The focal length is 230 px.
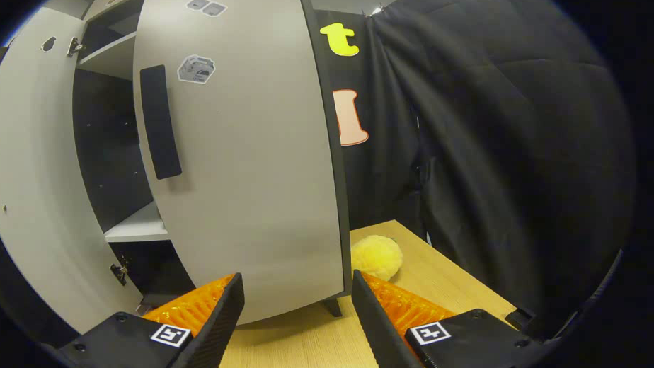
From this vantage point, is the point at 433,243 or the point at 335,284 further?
the point at 433,243

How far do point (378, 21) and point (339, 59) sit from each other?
460mm

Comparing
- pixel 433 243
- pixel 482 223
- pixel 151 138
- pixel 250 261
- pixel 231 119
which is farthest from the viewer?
pixel 433 243

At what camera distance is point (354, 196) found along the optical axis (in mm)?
1111

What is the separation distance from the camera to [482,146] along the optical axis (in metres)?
0.716

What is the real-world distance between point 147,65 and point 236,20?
142 mm

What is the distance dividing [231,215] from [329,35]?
3.948ft

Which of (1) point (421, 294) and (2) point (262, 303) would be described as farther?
(1) point (421, 294)

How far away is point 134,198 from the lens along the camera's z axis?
44.1cm

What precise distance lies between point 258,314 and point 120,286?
31.0cm

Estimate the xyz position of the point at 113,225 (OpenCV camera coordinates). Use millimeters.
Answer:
(-476, 111, 326)

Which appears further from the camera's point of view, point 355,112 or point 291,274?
point 355,112

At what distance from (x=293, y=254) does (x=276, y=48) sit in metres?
0.351

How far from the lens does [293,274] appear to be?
0.348 metres

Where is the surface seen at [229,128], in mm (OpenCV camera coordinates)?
(-121, -81, 257)

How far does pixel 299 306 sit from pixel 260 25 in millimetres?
544

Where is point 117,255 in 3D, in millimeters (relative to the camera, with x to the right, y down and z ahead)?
(-438, 180, 295)

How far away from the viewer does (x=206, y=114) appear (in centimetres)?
24.0

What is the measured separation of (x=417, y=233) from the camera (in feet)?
3.607

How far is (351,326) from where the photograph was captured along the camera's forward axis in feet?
1.308

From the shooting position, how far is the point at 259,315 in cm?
34.5

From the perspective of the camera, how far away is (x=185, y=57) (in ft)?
0.667

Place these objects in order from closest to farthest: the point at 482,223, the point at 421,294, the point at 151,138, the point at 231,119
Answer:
the point at 151,138 → the point at 231,119 → the point at 421,294 → the point at 482,223
